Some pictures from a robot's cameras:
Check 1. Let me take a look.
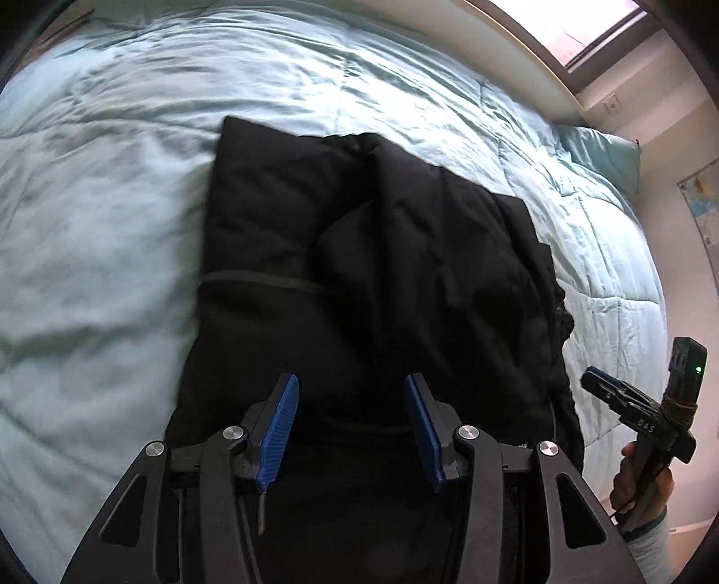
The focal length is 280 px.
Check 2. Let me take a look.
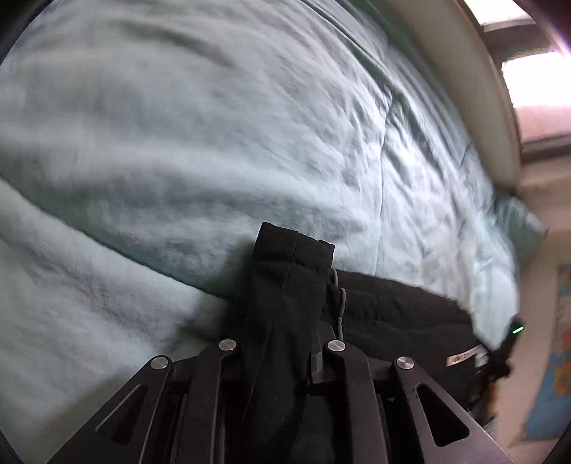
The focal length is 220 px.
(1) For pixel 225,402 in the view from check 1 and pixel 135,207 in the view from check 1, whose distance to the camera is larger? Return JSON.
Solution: {"estimate": "pixel 135,207 in the view from check 1"}
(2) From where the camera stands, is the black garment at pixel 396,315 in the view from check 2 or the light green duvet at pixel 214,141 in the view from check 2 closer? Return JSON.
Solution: {"estimate": "light green duvet"}
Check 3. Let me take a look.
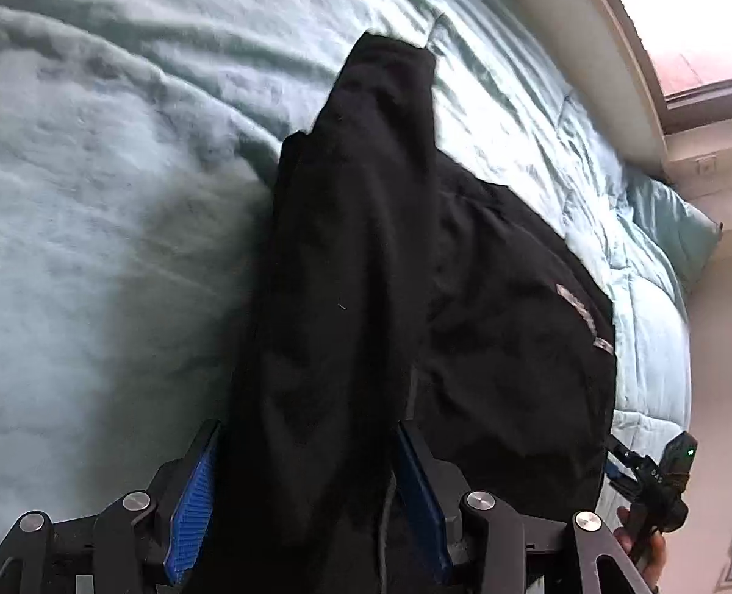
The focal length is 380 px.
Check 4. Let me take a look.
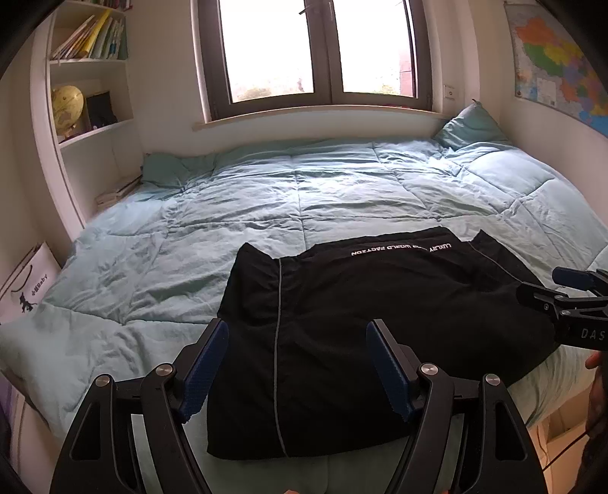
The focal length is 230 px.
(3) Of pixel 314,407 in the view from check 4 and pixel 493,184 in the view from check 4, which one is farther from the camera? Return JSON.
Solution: {"estimate": "pixel 493,184 in the view from check 4"}
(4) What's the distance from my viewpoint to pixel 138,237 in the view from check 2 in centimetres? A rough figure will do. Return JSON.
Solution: {"estimate_cm": 9}
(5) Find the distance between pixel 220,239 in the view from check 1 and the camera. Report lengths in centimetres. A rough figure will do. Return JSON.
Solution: {"estimate_cm": 17}
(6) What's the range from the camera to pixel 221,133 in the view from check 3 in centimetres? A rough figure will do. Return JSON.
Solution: {"estimate_cm": 18}
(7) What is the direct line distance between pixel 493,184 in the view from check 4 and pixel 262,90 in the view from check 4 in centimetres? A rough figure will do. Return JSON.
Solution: {"estimate_cm": 120}
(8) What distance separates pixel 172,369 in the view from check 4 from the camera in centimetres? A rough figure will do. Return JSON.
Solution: {"estimate_cm": 7}
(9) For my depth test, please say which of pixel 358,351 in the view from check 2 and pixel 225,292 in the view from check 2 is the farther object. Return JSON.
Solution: {"estimate": "pixel 225,292 in the view from check 2"}
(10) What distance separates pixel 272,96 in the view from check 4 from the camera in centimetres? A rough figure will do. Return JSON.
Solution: {"estimate_cm": 104}
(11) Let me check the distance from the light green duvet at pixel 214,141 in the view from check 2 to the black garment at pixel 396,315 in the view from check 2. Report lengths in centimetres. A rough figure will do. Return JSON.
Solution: {"estimate_cm": 19}
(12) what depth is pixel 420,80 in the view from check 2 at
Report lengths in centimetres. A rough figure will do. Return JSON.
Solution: {"estimate_cm": 33}
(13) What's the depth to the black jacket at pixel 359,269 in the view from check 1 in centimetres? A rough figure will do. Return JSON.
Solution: {"estimate_cm": 17}
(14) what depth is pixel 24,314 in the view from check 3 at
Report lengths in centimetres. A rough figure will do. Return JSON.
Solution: {"estimate_cm": 10}
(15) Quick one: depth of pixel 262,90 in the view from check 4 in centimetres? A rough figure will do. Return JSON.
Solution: {"estimate_cm": 104}
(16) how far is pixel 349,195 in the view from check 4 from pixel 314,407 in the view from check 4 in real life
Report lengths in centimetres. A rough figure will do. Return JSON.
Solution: {"estimate_cm": 63}
